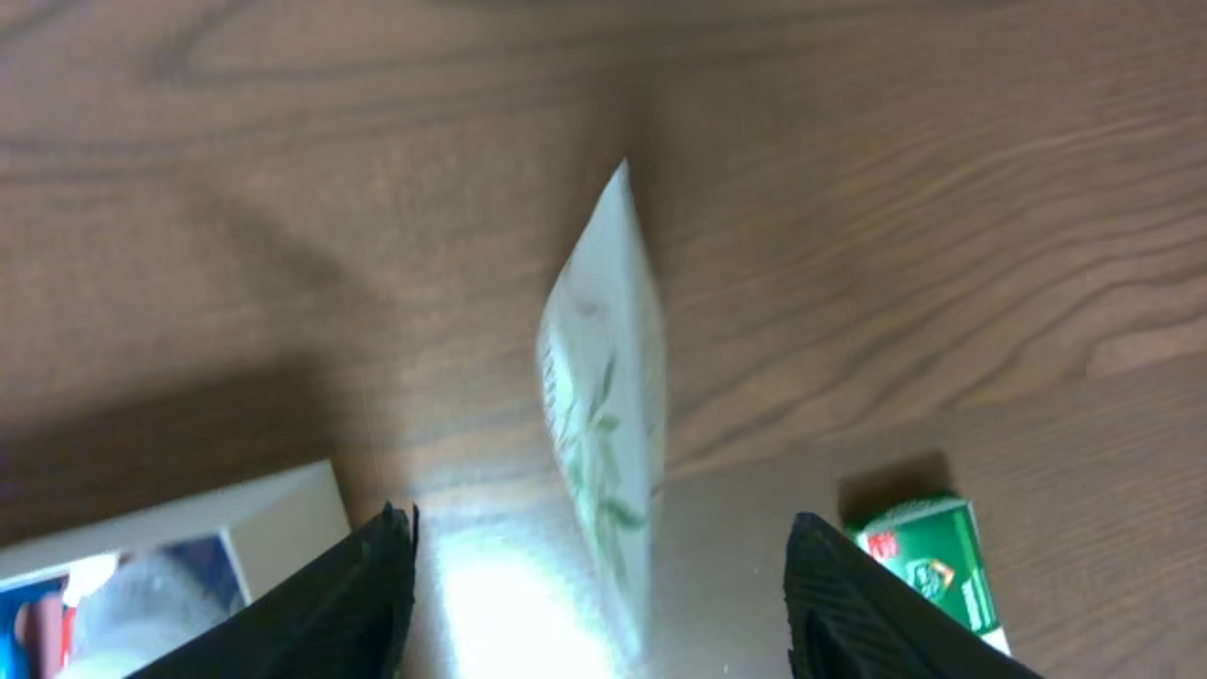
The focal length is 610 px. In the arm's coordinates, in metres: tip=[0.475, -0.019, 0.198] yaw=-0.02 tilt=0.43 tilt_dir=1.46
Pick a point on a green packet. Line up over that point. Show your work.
Green packet: at (919, 538)
Where the gripper would land: (580, 408)
Offset right in the picture ≈ 0.156 m
Offset up in the picture ≈ -0.057 m
Picture right, in the arm's axes = (cos(yaw), sin(yaw)) = (cos(-0.02), sin(-0.02)) = (1.000, -0.020)
Picture up, in the arm's axes = (-sin(yaw), cos(yaw)) = (0.020, 1.000)
Move = offset right × picture right + offset up × picture up = 0.156 × (1.000, -0.020) + (-0.057) × (0.020, 1.000) = (0.155, -0.060) m
Target = tip + move = (0.475, -0.019) + (0.155, -0.060) = (0.630, -0.079) m
Distance to move = √(0.155² + (-0.060)²) = 0.166 m
Already lined up (within 0.02 m)? 0.166 ≥ 0.02, so no
